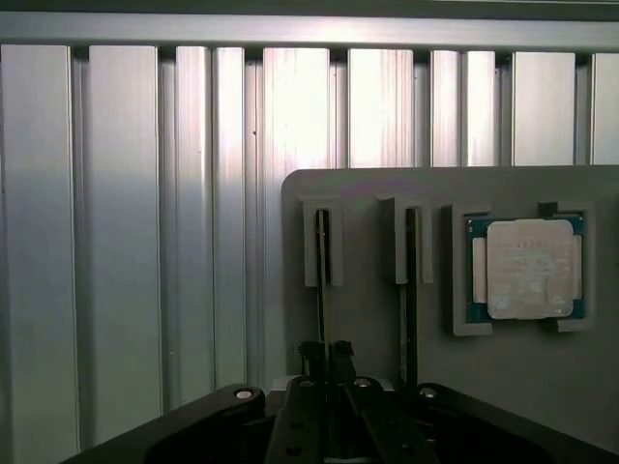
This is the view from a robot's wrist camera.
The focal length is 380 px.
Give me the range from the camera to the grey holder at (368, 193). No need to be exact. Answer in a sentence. It's roughly 173 millimetres from the lens.
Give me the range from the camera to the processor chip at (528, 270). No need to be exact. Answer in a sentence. It's roughly 162 millimetres from the lens.
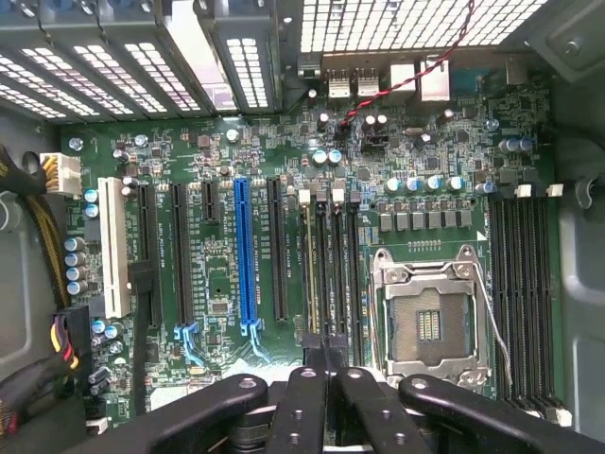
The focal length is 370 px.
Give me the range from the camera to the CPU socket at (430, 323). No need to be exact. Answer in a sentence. It's roughly 243 millimetres from the lens.
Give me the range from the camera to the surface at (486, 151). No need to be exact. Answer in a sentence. It's roughly 246 millimetres from the lens.
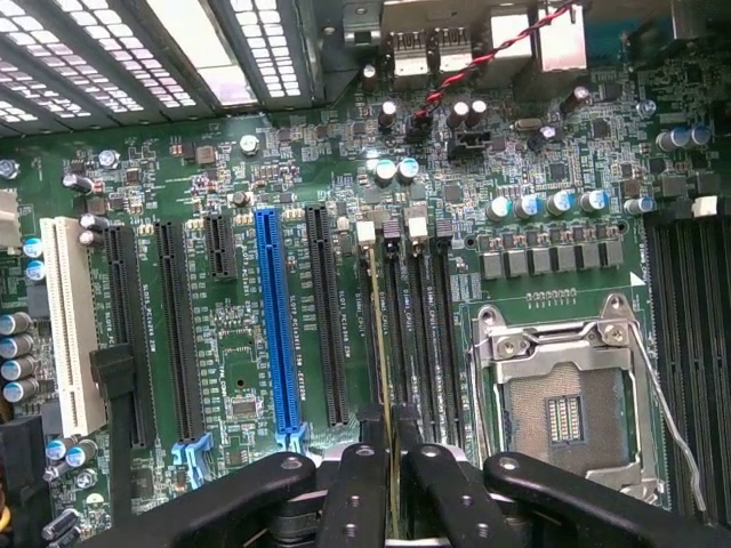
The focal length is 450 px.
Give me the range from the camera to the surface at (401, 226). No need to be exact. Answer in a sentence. It's roughly 190 millimetres from the lens.
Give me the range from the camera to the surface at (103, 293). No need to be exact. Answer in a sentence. It's roughly 188 millimetres from the lens.
